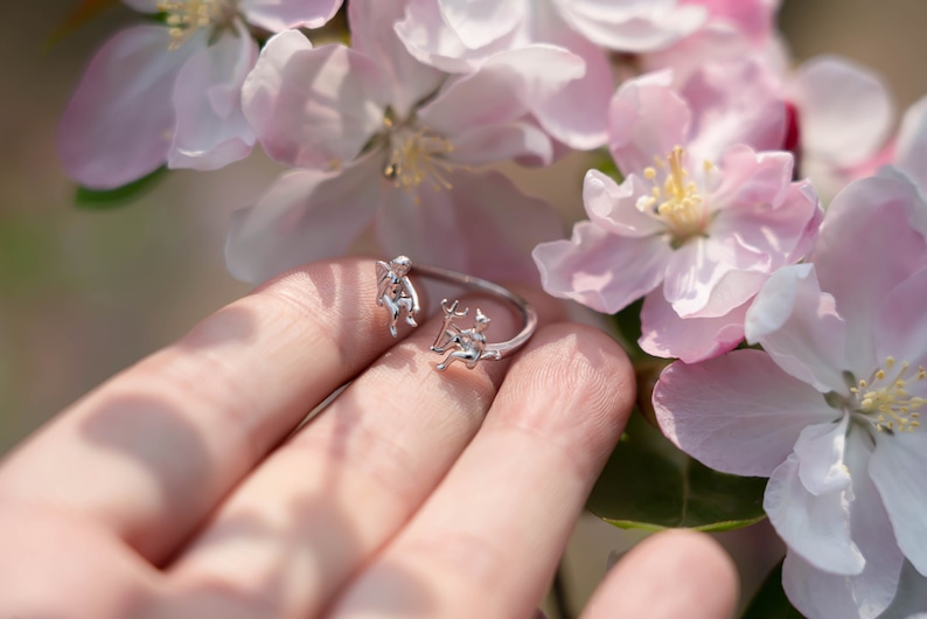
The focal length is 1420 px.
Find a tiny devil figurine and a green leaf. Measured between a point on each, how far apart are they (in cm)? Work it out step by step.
Tiny devil figurine: at (462, 338), depth ≈ 18.5 cm
Green leaf: at (670, 488), depth ≈ 17.5 cm
Offset across the image ≈ 3.2 cm
Depth offset = 18.5 − 17.5 = 1.0 cm
Total distance = √(offset across the image² + depth offset²) = √(3.2² + 1.0²) = 3.4 cm
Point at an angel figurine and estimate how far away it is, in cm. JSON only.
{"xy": [397, 291], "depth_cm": 18.5}
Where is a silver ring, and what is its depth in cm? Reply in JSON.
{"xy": [450, 332], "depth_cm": 18.6}
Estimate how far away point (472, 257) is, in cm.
19.4
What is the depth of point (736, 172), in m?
0.178
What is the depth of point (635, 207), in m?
0.180
